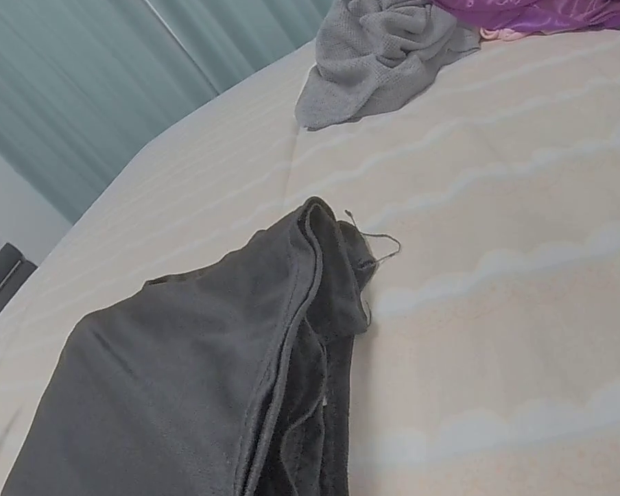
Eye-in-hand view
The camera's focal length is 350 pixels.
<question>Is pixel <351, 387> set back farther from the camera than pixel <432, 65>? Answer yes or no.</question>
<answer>No.</answer>
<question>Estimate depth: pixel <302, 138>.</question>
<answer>42.7 centimetres.</answer>
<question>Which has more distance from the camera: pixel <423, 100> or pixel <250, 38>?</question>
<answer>Pixel <250, 38>.</answer>
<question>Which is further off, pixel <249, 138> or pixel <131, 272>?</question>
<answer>Pixel <249, 138>.</answer>
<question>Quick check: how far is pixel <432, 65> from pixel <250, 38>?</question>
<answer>138.4 centimetres.</answer>
